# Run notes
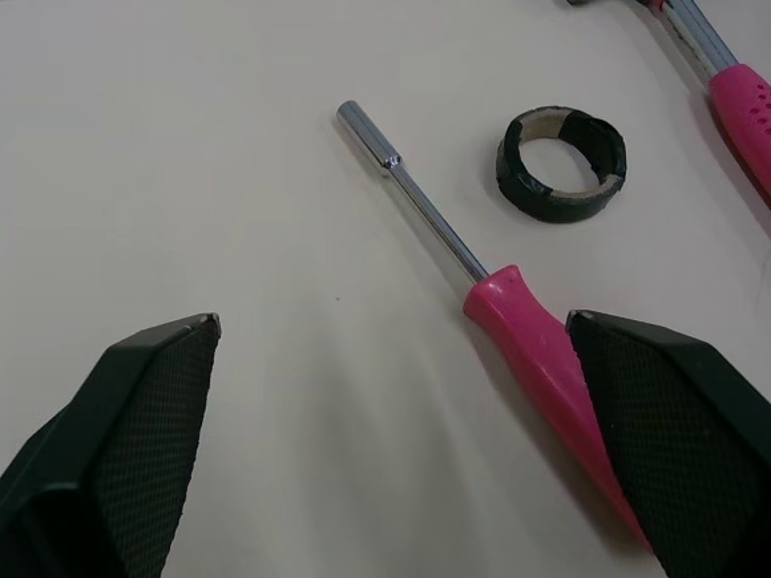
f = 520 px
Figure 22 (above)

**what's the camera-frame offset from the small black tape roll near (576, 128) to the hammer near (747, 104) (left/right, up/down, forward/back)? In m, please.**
Right 0.061 metres, then up 0.008 metres, then back 0.005 metres.

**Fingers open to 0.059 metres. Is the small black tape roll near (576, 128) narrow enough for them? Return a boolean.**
True

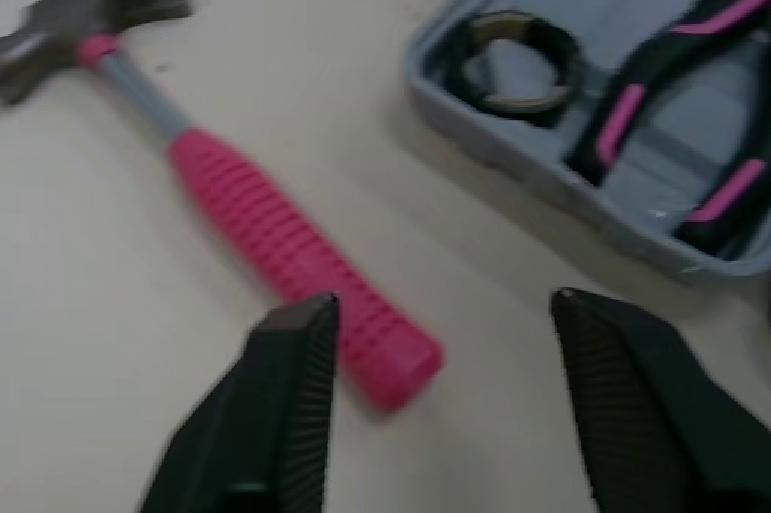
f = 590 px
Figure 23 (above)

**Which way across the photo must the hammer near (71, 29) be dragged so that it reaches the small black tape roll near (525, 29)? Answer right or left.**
Right.

